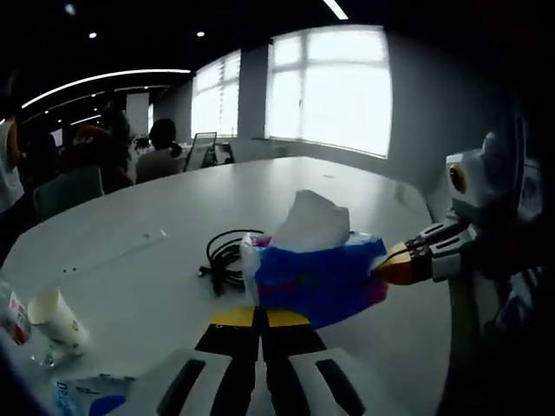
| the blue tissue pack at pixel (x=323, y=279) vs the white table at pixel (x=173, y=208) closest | The blue tissue pack. |
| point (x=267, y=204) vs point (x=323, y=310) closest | Point (x=323, y=310). |
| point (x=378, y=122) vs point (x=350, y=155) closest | Point (x=378, y=122). |
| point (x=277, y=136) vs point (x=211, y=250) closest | Point (x=211, y=250). |
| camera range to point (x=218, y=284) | 0.259 m. |
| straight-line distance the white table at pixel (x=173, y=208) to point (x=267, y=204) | 0.281 m. |
